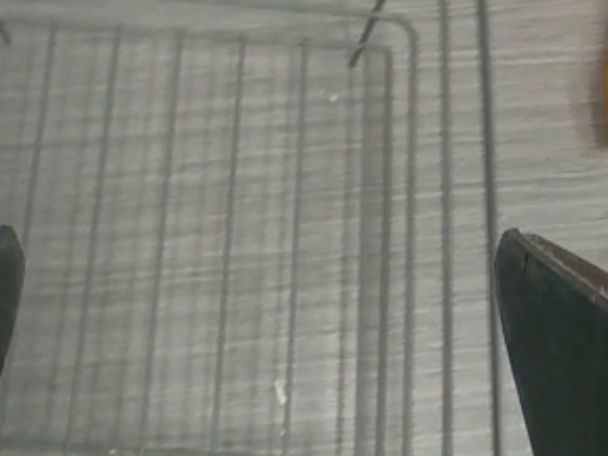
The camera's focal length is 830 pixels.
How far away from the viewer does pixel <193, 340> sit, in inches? 15.2 inches
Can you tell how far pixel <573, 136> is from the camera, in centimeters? 42.1 centimeters
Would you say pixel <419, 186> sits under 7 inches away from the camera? No
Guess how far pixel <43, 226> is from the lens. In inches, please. 15.3 inches
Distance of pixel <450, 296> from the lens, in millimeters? 399 millimeters
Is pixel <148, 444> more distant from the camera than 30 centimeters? Yes
